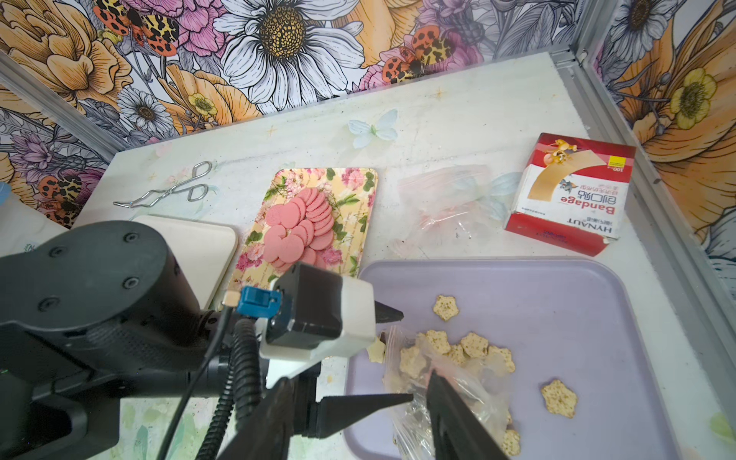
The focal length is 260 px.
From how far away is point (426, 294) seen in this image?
34.2cm

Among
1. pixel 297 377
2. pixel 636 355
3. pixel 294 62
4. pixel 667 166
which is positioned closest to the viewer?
pixel 297 377

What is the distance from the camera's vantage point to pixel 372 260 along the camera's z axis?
1.268 feet

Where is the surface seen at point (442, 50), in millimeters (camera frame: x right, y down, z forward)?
(170, -373, 541)

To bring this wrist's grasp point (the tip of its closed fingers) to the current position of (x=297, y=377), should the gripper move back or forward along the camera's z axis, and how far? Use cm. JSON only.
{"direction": "forward", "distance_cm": 8.2}

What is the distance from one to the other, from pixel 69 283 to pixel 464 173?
432 millimetres

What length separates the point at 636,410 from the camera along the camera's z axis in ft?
0.810

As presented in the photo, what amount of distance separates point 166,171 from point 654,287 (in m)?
0.892

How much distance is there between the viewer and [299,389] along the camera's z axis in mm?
174

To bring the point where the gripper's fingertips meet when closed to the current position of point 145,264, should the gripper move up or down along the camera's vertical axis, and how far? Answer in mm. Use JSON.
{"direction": "up", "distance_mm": 40}

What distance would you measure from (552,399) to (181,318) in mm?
339

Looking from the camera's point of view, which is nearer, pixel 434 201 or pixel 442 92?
pixel 434 201

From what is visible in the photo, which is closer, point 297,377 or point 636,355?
point 297,377

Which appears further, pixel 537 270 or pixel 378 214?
pixel 378 214

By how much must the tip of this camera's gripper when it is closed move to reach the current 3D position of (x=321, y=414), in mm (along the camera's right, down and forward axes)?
(-26, 54, 71)

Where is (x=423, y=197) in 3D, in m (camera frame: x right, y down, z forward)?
(0.098, -0.062, 0.409)

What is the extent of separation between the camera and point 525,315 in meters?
0.304

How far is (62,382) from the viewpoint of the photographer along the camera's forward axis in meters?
0.134

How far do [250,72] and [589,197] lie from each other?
67.1cm

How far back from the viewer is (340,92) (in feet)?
2.016

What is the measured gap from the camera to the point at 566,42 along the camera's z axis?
0.525 meters

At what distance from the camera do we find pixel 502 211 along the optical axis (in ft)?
1.212

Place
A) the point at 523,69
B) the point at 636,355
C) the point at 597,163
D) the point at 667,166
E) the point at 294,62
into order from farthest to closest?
the point at 294,62, the point at 523,69, the point at 667,166, the point at 597,163, the point at 636,355

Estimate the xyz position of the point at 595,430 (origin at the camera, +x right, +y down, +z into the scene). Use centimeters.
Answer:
(22.6, 17.0, 24.8)

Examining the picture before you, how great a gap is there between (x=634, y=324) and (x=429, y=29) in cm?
55.4

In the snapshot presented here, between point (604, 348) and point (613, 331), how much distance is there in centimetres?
2.1

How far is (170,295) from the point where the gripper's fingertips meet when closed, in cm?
11.3
